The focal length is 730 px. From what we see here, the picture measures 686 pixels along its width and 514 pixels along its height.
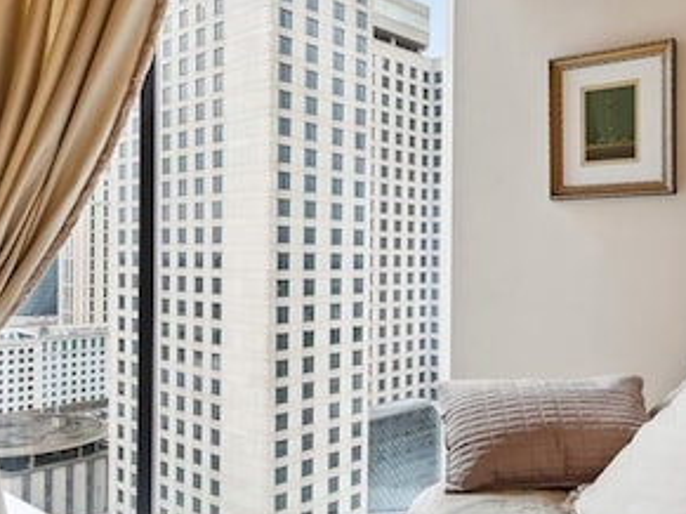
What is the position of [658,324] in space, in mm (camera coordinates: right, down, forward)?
(939, 195, 2133)

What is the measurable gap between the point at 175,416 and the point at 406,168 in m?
1.17

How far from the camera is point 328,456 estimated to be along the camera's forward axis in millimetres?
2628

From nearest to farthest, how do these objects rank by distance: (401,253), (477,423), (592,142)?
(477,423) < (592,142) < (401,253)

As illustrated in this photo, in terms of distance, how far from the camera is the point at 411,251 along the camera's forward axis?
2646 millimetres

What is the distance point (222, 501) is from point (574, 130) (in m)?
1.70

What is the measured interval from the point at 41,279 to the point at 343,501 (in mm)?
1261

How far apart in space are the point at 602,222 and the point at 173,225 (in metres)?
1.40

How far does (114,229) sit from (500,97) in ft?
4.47

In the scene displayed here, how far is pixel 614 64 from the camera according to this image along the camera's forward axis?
2.12 meters

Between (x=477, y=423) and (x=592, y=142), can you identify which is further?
(x=592, y=142)

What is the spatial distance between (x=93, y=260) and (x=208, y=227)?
41cm

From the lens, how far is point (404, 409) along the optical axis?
8.85ft

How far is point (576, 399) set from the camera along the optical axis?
1.75 m

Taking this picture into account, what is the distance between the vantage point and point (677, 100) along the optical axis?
6.73 ft

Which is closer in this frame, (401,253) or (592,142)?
(592,142)

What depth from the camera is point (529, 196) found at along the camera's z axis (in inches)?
90.2

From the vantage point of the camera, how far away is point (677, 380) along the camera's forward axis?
2121 millimetres

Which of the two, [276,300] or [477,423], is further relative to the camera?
[276,300]

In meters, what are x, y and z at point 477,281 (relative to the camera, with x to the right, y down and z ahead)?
(0.45, 0.08, 2.40)

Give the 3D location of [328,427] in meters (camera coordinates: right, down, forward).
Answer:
(-0.04, 0.60, 2.63)

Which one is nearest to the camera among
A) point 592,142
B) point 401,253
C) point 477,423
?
point 477,423

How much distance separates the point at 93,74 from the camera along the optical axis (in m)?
2.13
